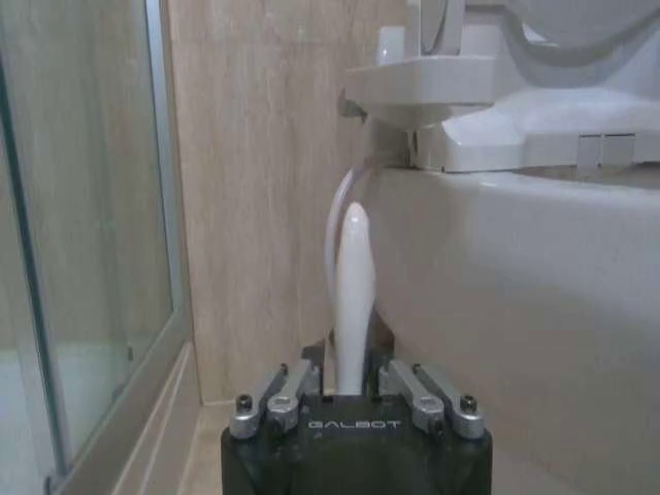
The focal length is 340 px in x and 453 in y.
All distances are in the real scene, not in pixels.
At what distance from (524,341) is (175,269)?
578 millimetres

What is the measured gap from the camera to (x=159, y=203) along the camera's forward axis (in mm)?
620

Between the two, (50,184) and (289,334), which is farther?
(289,334)

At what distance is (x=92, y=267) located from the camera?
45.6 centimetres

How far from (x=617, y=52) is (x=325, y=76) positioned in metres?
0.457

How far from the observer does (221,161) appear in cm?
63.3

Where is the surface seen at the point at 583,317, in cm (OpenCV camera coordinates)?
(17.5, 3.6, 23.0)

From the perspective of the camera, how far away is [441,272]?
357mm

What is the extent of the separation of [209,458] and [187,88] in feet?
1.598

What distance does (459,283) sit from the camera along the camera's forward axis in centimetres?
33.2

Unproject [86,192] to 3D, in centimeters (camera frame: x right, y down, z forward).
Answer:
(-33.0, -5.7, 44.4)

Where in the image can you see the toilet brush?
(351, 299)

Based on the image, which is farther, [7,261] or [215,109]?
[215,109]

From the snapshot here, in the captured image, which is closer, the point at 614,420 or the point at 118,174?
the point at 614,420

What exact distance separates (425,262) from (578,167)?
0.720ft

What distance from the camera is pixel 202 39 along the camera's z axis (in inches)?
24.33

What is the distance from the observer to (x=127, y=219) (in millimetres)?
553

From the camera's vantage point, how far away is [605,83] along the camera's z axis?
1.477 ft
